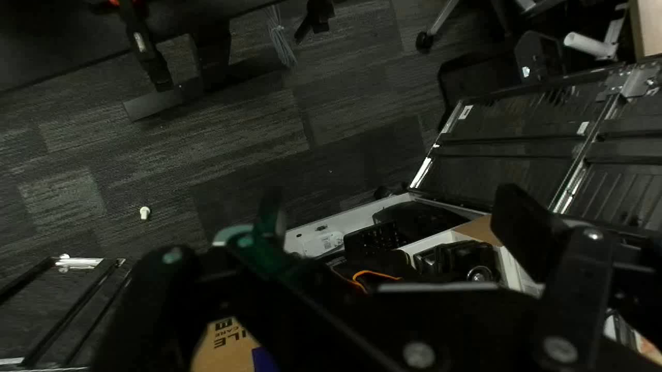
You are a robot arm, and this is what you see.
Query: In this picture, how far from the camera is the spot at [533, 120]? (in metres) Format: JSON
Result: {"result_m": 1.150}
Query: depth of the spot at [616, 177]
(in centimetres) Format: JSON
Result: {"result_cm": 82.6}
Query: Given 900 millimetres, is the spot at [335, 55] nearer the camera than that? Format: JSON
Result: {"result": false}
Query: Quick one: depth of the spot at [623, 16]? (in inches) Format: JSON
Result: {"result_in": 50.7}
